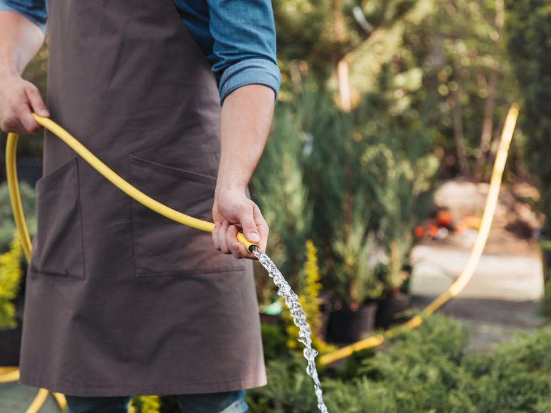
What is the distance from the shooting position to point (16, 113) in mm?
1501

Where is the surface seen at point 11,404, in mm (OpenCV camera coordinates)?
(-1031, 771, 2802)

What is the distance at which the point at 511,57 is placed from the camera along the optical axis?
398 cm

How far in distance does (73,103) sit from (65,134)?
4.2 inches

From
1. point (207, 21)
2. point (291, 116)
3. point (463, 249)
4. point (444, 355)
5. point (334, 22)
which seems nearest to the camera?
point (207, 21)

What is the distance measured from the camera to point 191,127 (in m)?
1.48

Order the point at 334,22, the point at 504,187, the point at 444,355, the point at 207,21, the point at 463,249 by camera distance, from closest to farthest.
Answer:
the point at 207,21 < the point at 444,355 < the point at 334,22 < the point at 463,249 < the point at 504,187

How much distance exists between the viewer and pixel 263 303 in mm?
3328

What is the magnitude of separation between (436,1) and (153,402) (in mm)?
5809

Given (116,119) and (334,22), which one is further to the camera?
(334,22)

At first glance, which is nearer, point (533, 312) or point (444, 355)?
point (444, 355)

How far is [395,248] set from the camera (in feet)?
12.6

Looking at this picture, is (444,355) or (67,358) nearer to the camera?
(67,358)

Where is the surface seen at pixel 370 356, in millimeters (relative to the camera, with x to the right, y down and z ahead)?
(321, 506, 2462)

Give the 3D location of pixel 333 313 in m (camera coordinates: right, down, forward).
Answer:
(0.29, 0.54, 3.66)

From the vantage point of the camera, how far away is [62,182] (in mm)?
1527

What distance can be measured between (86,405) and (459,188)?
21.9 ft

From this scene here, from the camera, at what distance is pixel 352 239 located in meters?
3.58

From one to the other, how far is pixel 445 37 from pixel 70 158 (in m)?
7.80

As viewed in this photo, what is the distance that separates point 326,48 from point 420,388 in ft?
12.1

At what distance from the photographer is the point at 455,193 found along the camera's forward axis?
765 centimetres

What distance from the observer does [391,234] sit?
382cm

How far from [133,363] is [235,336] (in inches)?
8.4
